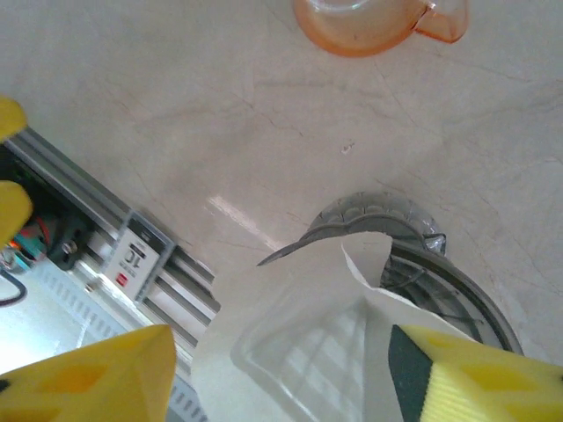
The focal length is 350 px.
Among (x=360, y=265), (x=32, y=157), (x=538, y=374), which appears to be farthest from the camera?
(x=32, y=157)

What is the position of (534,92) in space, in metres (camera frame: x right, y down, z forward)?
(0.174, -0.081, 0.232)

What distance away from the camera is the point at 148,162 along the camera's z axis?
0.335 meters

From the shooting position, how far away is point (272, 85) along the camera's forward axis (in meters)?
0.287

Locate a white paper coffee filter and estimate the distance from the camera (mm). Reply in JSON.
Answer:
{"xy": [334, 334], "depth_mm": 162}

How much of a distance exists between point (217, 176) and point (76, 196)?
17.3cm

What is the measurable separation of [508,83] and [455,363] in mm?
240

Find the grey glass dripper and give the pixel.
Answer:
(400, 215)

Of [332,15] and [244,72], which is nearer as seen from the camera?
[332,15]

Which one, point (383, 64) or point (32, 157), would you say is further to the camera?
point (32, 157)

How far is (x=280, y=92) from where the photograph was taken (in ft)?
0.938

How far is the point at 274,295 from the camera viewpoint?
124 millimetres

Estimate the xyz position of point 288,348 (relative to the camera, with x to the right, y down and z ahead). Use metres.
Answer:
(0.005, 0.059, 0.148)

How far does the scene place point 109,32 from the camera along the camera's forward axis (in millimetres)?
327

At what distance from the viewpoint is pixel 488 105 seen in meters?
0.242

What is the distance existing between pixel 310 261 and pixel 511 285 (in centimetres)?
21.8

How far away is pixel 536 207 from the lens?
0.794 feet

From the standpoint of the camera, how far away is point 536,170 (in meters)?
0.239

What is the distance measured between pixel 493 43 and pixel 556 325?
0.677ft
